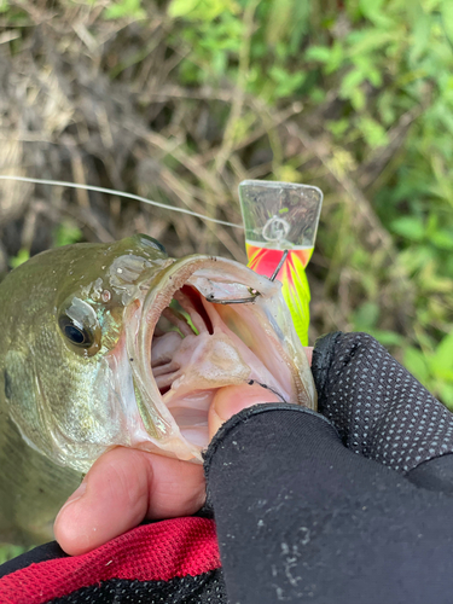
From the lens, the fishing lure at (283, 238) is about 6.5 inches away.
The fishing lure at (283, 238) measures 0.7 inches across.
